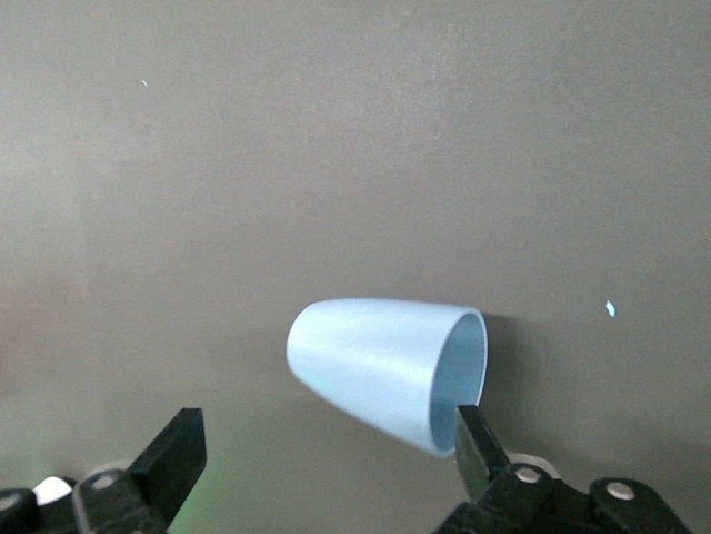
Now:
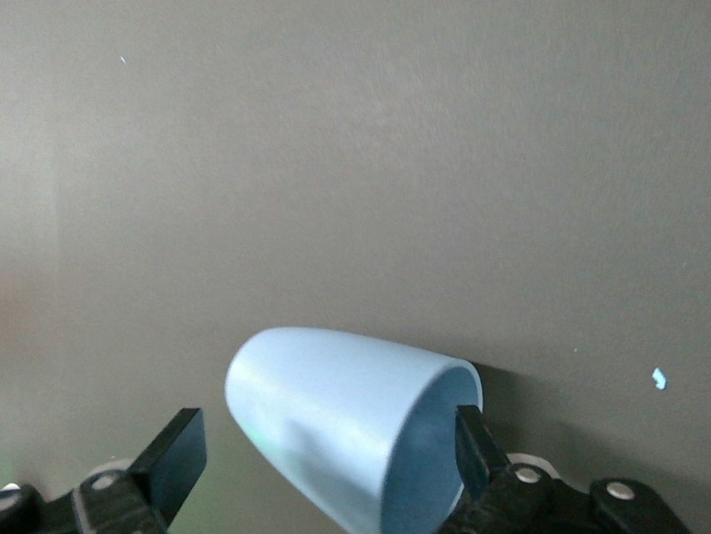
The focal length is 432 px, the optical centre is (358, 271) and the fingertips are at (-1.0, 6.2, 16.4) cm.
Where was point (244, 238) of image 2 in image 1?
[276, 233]
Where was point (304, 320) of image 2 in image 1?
[340, 295]
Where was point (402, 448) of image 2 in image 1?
[438, 384]
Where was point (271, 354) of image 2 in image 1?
[323, 323]
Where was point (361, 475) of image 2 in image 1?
[411, 409]
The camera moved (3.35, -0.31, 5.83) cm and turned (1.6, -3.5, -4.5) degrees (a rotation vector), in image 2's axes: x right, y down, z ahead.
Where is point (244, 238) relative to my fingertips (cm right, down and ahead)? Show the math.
Same point in image 1: (276, 233)
Lens distortion: small
Without the rotation = (276, 233) rotated by (-1.6, 3.5, 4.5) degrees = (306, 240)
Disparity in x = 306 − 244 = 62 px
Pixels from centre = 306 − 358 = -52 px
Depth = (focal length × move right − pixels from centre × move ahead) ÷ disparity = (432 × 3.35 − (-52) × 5.83) ÷ 62 = (1447.2 − (-303.16)) ÷ 62 = 1750.36 ÷ 62 = 28.2 cm
Right of the camera = (x − centre x) × depth ÷ focal length = (244 − 358) × 28.2 ÷ 432 = -7.4 cm
Down from the camera = (y − centre y) × depth ÷ focal length = (238 − 271) × 28.2 ÷ 432 = -2.2 cm
Offset = (right, down, depth) − fingertips = (-7.4, -2.2, 28.2) − (-1.0, 6.2, 16.4) = (-6.4, -8.4, 11.8) cm
Between the fingers? no
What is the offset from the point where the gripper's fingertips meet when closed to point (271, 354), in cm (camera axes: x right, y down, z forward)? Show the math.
Same point in image 1: (323, 323)
Lens distortion: small
Without the rotation = (323, 323) rotated by (-1.6, 3.5, 4.5) degrees = (345, 333)
Disparity in x = 345 − 271 = 74 px
Pixels from centre = 345 − 358 = -13 px
Depth = (focal length × move right − pixels from centre × move ahead) ÷ disparity = (432 × 3.35 − (-13) × 5.83) ÷ 74 = (1447.2 − (-75.79)) ÷ 74 = 1522.99 ÷ 74 = 20.6 cm
Right of the camera = (x − centre x) × depth ÷ focal length = (271 − 358) × 20.6 ÷ 432 = -4.1 cm
Down from the camera = (y − centre y) × depth ÷ focal length = (354 − 271) × 20.6 ÷ 432 = 4.0 cm
Offset = (right, down, depth) − fingertips = (-4.1, 4.0, 20.6) − (-1.0, 6.2, 16.4) = (-3.1, -2.2, 4.2) cm
Between the fingers? no
